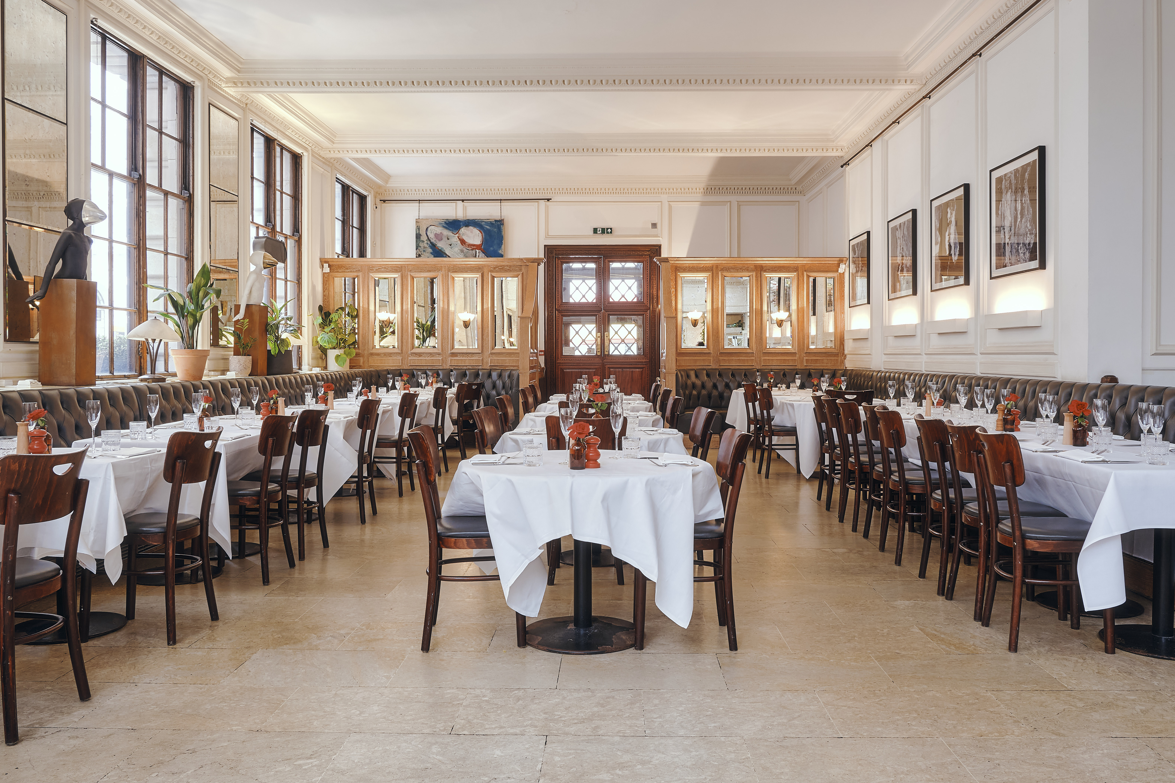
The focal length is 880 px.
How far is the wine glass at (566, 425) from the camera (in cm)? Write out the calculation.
Edges: (566, 401), (566, 448)
Real size ≈ 19.8 cm
Size in the image = 448 - 401 = 47 px
Distance = focal length × real size / size in the image = 880 × 19.8 / 47 = 370.7 cm
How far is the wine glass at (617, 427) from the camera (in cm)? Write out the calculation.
Edges: (617, 401), (617, 451)
Real size ≈ 22.9 cm
Size in the image = 451 - 401 = 50 px
Distance = focal length × real size / size in the image = 880 × 22.9 / 50 = 403.0 cm
